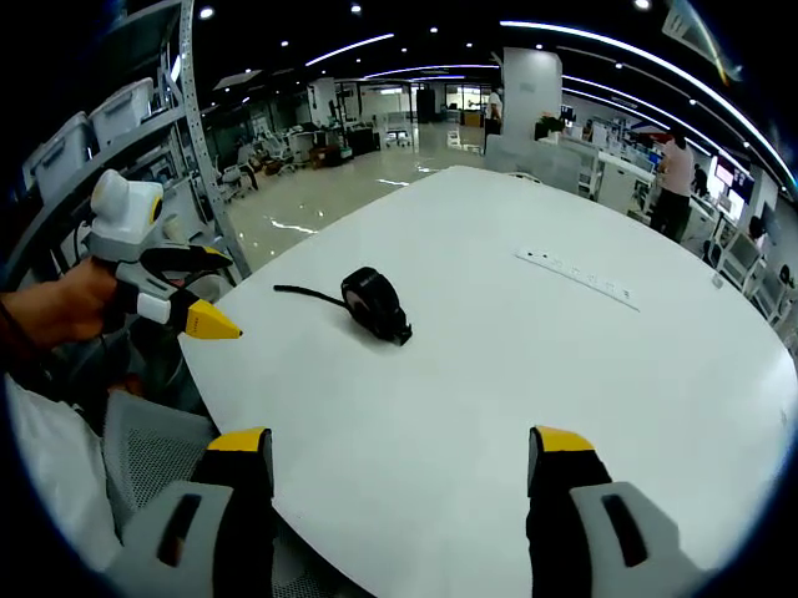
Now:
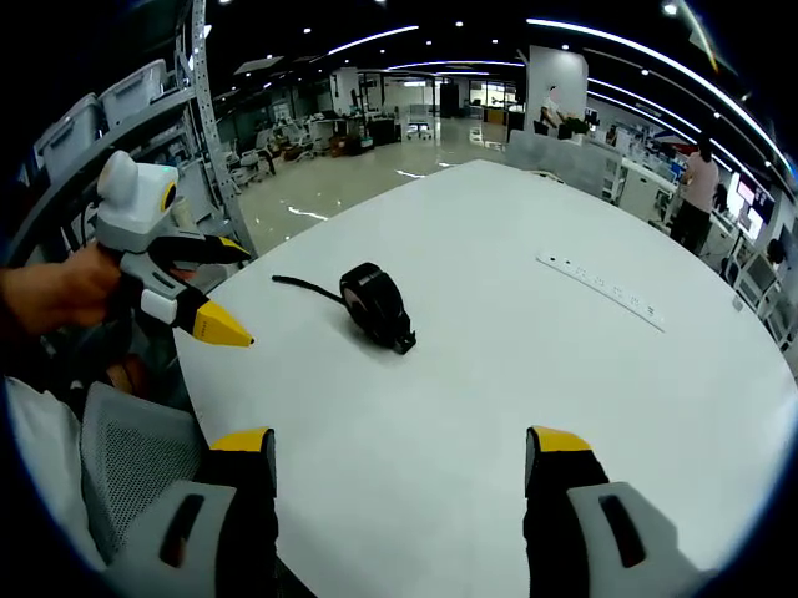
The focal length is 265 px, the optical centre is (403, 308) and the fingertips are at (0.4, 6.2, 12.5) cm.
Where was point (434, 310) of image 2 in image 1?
[427, 309]
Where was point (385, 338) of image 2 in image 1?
[385, 332]
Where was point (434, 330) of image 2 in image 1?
[428, 327]
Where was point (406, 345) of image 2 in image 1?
[404, 337]
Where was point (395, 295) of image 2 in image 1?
[391, 294]
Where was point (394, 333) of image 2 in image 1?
[392, 327]
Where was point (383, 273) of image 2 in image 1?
[379, 275]
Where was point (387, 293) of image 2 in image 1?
[384, 292]
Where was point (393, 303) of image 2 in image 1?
[390, 301]
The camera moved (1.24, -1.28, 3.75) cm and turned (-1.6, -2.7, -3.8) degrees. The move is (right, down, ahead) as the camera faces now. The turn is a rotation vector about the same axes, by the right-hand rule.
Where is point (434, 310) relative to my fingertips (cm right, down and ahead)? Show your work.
Same point in image 1: (427, 309)
Lens distortion: small
Without the rotation = (427, 309) rotated by (1.6, 2.7, 3.8) degrees = (440, 304)
Disparity in x = 440 - 434 = 6 px, too small to triangulate
Depth: about 35.7 cm
Right of the camera = (x - centre x) * depth / focal length = (434 - 403) * 35.7 / 265 = 4.2 cm
Down from the camera = (y - centre y) * depth / focal length = (310 - 308) * 35.7 / 265 = 0.3 cm
From the fingertips = (right, down, depth) - fingertips = (4.2, 0.3, 35.7) - (0.4, 6.2, 12.5) = (3.8, -5.9, 23.2) cm
Would the fingertips close on that exact spot? no
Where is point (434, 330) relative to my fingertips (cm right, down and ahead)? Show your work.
Same point in image 1: (428, 327)
Lens distortion: small
Without the rotation = (428, 327) rotated by (1.6, 2.7, 3.8) degrees = (440, 322)
Disparity in y = 322 - 330 = -8 px, too small to triangulate
Depth: about 33.4 cm
Right of the camera = (x - centre x) * depth / focal length = (434 - 403) * 33.4 / 265 = 3.9 cm
Down from the camera = (y - centre y) * depth / focal length = (330 - 308) * 33.4 / 265 = 2.8 cm
From the fingertips = (right, down, depth) - fingertips = (3.9, 2.8, 33.4) - (0.4, 6.2, 12.5) = (3.5, -3.4, 20.9) cm
Would the fingertips close on that exact spot? no
